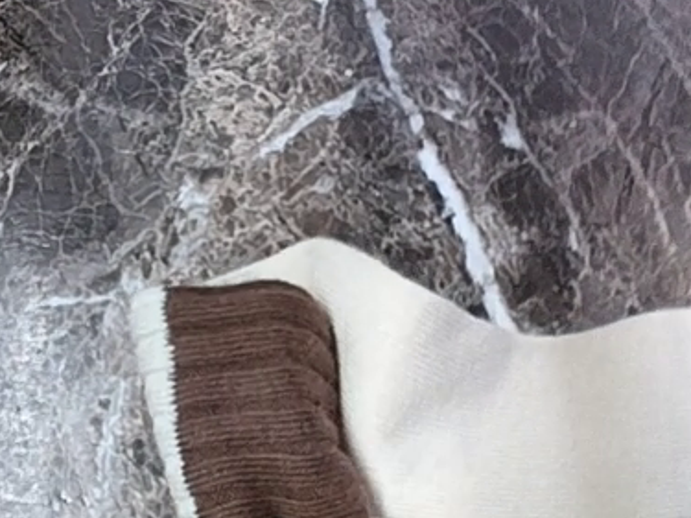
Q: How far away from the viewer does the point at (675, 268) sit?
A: about 14.5 cm
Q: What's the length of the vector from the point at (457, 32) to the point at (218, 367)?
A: about 12.6 cm
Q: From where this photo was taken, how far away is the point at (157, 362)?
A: about 11.7 cm
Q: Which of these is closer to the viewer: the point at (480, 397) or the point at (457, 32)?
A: the point at (480, 397)
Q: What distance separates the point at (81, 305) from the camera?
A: about 12.3 cm
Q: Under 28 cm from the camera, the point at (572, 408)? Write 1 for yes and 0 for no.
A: 1
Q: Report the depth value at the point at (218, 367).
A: about 10.1 cm
